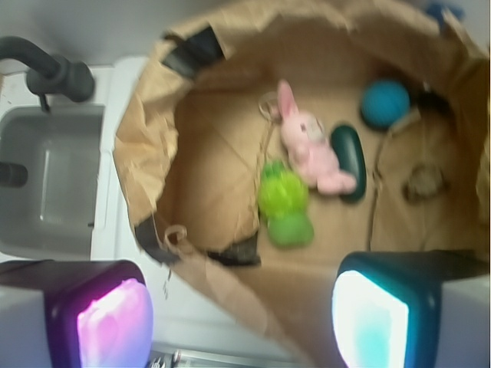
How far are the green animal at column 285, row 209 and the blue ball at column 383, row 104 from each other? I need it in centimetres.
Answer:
12.4
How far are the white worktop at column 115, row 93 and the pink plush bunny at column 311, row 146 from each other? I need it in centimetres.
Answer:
21.1
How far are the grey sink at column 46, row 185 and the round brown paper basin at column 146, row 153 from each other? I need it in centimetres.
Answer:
29.0
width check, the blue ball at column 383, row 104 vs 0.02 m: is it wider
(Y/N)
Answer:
Y
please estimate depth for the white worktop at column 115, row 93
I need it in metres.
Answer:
0.265
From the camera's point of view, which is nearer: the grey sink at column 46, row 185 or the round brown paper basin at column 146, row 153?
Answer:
round brown paper basin
